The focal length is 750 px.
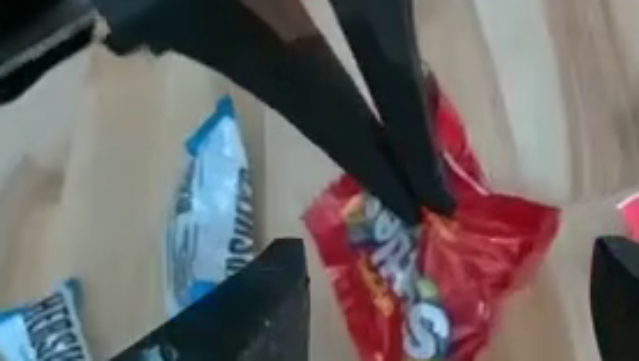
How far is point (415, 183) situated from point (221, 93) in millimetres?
150

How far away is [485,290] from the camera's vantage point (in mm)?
166

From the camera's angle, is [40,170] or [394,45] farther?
[40,170]

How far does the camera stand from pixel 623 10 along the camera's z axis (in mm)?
239

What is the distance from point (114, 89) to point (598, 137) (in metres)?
0.210

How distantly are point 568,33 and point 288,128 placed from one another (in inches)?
4.10

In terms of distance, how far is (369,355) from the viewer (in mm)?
191

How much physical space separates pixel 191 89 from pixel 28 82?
0.103m

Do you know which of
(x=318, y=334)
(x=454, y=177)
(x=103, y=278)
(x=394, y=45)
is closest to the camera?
(x=394, y=45)

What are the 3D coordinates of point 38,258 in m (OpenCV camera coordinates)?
(-0.104, 0.029, 0.294)

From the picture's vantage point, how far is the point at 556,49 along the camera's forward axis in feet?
0.795

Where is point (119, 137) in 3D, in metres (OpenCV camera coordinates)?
(-0.080, -0.018, 0.314)

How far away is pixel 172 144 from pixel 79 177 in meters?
0.042

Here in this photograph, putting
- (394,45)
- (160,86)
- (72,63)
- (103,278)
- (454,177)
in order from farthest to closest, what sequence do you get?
(72,63), (160,86), (103,278), (454,177), (394,45)

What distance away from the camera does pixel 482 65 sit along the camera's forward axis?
0.252 metres

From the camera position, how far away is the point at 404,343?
179 mm

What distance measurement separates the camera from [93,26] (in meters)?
0.191

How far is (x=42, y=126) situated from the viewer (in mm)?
342

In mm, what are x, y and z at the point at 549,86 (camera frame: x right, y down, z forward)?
(75, -30, 236)

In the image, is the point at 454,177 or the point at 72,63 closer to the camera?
the point at 454,177

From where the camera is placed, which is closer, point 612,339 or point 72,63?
point 612,339

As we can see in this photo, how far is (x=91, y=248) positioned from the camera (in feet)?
0.933

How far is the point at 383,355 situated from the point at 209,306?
113 millimetres
